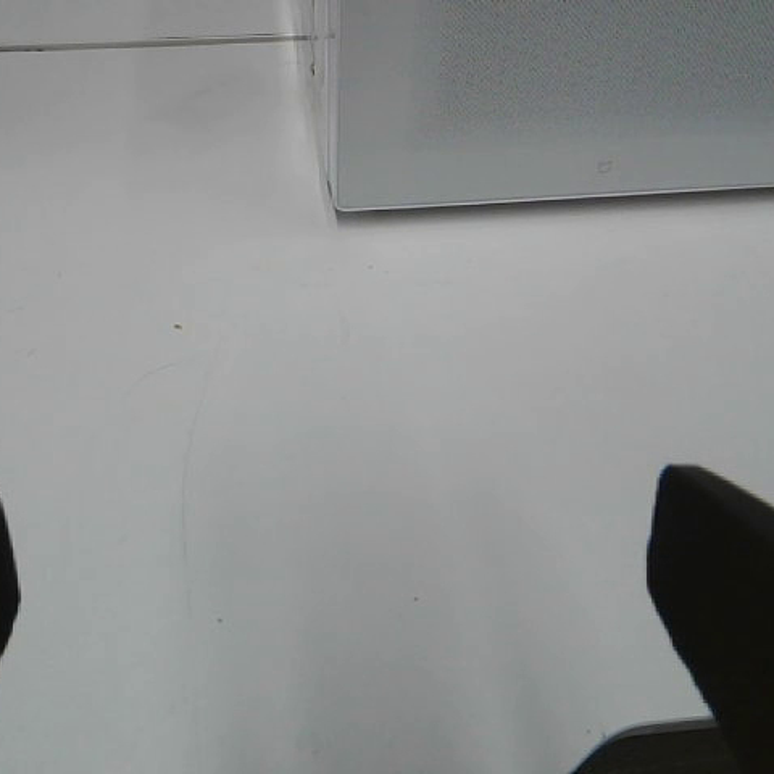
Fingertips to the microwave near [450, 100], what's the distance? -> Around 38 centimetres, I'd say.
